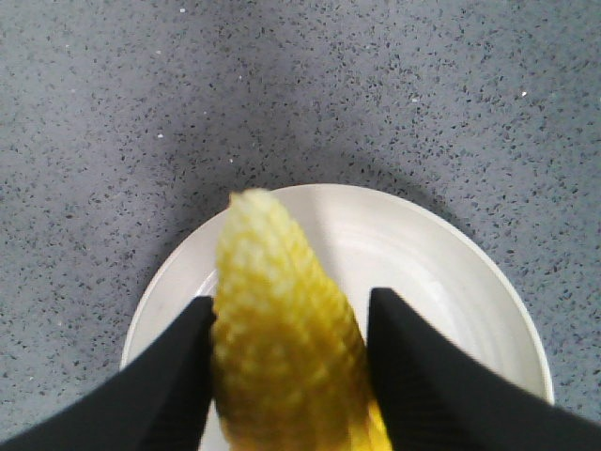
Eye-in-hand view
Input: Which side of the fingers is the cob at 282,318 on, and how far over?
Output: 0.2 cm left
Input: Looking at the wrist feed, should the fingers be moved up or down to point at the cob at 282,318?
Output: Up
Input: gripper has to go right for the plate at 423,255?
Output: Yes
Input: After a 19 cm push forward along its pointing axis, is the end effector still shy of the plate at 423,255?
Output: No
